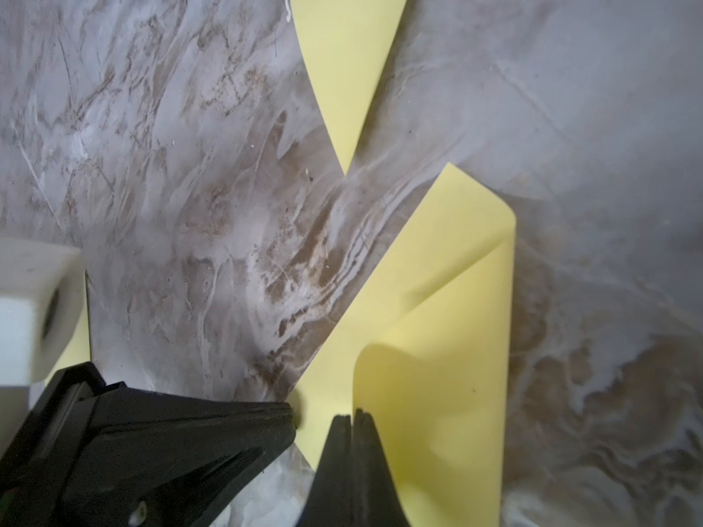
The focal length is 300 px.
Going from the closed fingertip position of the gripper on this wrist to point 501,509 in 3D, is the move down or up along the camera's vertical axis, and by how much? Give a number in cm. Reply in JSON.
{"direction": "down", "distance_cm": 3.1}

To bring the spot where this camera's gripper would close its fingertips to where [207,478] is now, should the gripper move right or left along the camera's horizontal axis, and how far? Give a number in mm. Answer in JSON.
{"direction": "left", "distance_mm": 69}

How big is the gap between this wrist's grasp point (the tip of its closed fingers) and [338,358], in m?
0.043

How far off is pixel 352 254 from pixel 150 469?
106 mm

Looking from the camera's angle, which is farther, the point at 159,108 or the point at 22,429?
the point at 159,108

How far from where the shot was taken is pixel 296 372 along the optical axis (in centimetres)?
15.1

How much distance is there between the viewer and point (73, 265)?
99 millimetres

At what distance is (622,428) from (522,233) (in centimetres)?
6.0

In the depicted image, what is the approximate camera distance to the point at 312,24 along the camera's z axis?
11.7cm

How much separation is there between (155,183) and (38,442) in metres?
0.153

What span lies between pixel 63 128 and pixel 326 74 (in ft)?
1.082

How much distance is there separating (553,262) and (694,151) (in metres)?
0.041

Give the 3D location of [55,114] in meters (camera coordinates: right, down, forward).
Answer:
(-0.299, -0.140, 0.299)

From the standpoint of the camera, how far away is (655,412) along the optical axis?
0.271 feet

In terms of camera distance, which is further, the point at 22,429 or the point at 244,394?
the point at 244,394

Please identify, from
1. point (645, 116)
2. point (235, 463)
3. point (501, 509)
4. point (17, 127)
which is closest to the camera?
point (645, 116)

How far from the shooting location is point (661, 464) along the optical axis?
0.270 ft

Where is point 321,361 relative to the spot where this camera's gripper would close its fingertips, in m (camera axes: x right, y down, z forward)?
(-0.016, -0.006, 0.047)

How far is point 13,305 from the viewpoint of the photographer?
7.7 cm

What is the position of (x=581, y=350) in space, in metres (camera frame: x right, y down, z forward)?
(0.071, 0.025, 0.090)

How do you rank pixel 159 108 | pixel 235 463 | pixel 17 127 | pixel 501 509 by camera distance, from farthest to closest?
pixel 17 127 → pixel 159 108 → pixel 235 463 → pixel 501 509

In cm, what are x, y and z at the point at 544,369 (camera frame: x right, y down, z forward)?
(6.3, 3.2, 9.6)

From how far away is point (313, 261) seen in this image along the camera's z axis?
0.466 ft

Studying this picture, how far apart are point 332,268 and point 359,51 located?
0.082 m

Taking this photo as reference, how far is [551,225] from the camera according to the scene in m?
0.093

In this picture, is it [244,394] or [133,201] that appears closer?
[244,394]

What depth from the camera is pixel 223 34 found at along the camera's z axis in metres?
0.166
